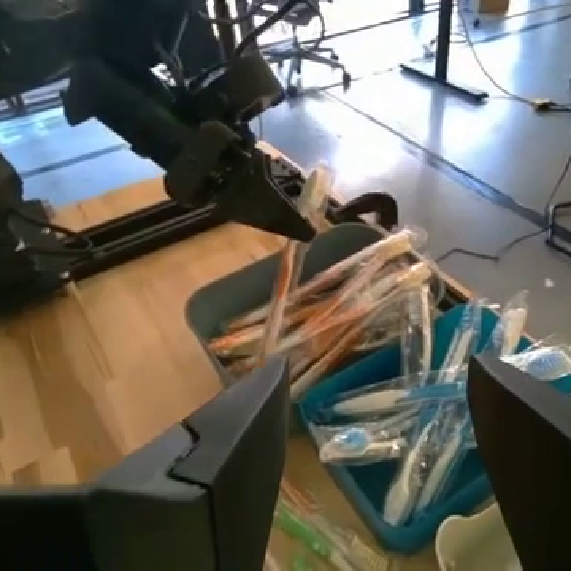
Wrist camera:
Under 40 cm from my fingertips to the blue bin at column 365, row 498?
Yep.
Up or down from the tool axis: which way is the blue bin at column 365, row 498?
Down.
